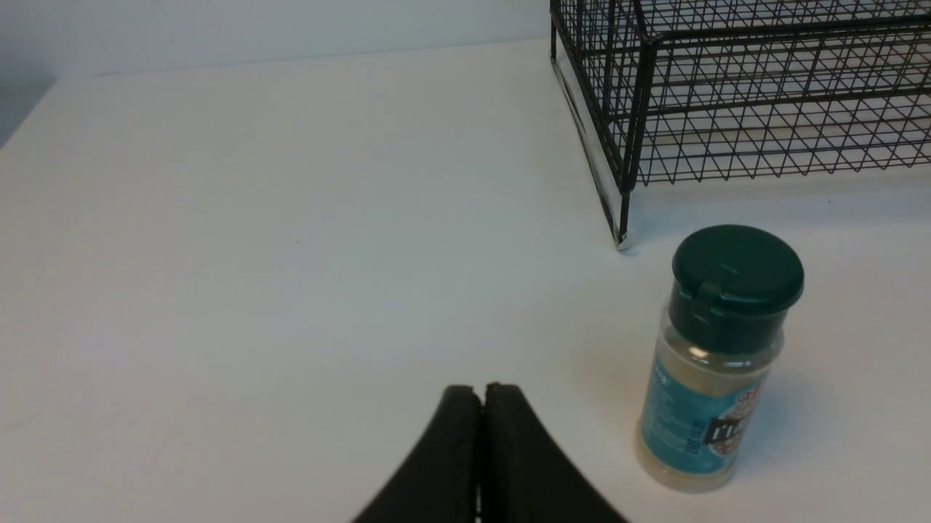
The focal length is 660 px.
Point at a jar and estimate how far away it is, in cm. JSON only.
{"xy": [716, 363], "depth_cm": 20.8}
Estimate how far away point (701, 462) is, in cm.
24.4
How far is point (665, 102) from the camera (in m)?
0.471
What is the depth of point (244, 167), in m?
0.442
